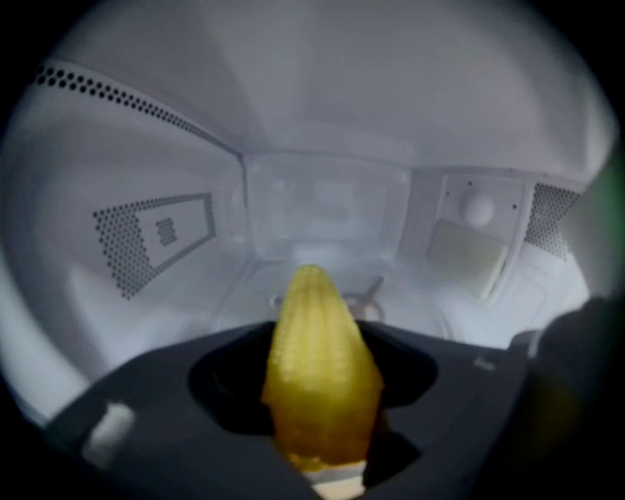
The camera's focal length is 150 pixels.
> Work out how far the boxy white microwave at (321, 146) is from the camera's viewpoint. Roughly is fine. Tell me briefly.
I'd estimate 7 in.
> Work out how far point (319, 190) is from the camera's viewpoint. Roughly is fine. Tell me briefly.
I'd estimate 8 in.
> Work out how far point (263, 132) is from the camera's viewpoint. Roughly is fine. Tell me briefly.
I'd estimate 5 in.
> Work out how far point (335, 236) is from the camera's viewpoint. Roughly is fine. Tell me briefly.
I'd estimate 10 in.
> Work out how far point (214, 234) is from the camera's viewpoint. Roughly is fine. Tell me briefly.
I'd estimate 6 in.
